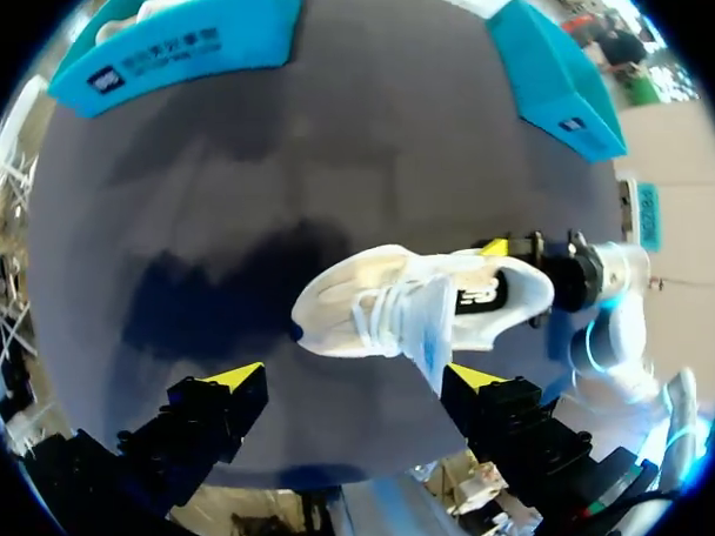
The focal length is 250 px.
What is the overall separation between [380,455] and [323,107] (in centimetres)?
50.6

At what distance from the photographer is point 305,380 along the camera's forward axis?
27.9 cm

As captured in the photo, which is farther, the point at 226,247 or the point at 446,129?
the point at 446,129

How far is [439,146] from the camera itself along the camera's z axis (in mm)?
294

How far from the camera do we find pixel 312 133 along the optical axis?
0.843ft

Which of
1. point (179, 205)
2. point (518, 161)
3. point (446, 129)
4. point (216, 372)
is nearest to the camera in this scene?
point (179, 205)

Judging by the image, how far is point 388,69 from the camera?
26.8 cm

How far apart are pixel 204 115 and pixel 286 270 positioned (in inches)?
8.94

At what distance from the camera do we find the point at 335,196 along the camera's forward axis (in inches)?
10.64

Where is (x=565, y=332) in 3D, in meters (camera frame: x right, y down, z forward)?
(0.472, 0.142, 0.404)

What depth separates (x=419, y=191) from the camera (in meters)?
0.293

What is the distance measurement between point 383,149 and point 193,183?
0.231 meters

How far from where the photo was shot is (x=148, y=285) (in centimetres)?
22.4

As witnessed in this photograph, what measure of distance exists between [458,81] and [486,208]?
0.717 feet

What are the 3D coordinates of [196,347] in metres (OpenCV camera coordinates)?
(-0.195, 0.095, 0.245)

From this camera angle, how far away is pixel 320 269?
0.273 meters

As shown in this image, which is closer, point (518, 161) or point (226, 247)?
point (226, 247)

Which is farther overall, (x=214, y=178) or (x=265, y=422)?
(x=265, y=422)

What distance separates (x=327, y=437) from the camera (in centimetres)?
29.2

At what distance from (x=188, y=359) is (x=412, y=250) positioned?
0.312 meters

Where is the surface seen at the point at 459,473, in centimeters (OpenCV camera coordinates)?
(84.7, 168.4, 139.6)

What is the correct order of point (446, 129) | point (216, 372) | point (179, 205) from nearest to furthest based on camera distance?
point (179, 205), point (216, 372), point (446, 129)

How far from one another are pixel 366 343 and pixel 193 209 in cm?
23.7
